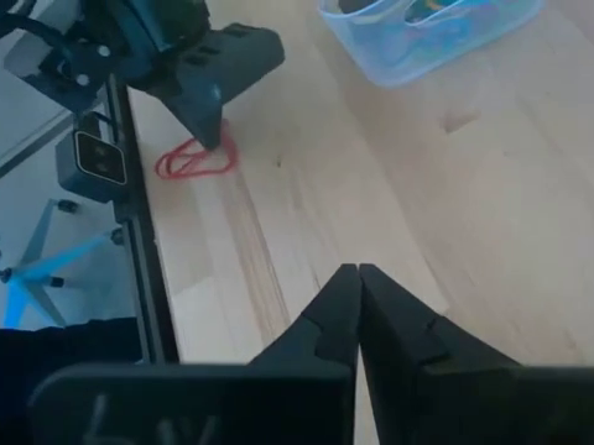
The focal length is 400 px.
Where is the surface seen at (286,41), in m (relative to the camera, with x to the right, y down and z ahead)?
(-0.008, -0.150, 0.330)

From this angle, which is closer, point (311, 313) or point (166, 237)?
point (311, 313)

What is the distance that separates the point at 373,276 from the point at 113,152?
1.056ft

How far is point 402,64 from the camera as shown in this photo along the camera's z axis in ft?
0.834

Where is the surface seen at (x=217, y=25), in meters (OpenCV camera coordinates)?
(-0.074, -0.183, 0.374)

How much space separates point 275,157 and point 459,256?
150 millimetres

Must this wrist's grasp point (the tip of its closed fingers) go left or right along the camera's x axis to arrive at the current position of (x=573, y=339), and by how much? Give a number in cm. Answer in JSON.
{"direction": "right", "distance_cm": 11.8}

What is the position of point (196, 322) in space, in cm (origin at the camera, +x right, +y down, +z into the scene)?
(-7.2, 7.2, 29.2)

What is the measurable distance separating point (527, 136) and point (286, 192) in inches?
6.19

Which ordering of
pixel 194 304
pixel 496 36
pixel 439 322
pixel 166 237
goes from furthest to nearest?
1. pixel 166 237
2. pixel 194 304
3. pixel 496 36
4. pixel 439 322

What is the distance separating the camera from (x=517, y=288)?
20.4cm

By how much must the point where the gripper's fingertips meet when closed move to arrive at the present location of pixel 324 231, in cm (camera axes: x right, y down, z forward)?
(0.2, -1.2, 15.7)

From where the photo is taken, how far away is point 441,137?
0.246 meters

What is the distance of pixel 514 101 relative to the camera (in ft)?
0.760

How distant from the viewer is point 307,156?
0.288 m

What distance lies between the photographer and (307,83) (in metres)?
0.307

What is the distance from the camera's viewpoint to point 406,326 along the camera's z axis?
2.75 inches

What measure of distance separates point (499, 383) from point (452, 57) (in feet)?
0.857

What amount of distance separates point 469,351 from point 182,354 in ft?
0.863

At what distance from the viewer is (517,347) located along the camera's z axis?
7.75 inches

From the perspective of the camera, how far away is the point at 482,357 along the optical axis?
0.193 feet

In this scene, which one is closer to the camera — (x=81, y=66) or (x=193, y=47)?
(x=81, y=66)

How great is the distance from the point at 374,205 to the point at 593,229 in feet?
0.389

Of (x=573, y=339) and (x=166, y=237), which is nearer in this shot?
(x=573, y=339)

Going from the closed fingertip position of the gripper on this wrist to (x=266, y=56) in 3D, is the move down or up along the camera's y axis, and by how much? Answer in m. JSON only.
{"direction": "up", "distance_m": 0.113}

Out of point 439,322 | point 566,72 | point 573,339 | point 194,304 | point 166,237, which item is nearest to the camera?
point 439,322

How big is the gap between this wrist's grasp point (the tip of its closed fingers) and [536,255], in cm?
14.6
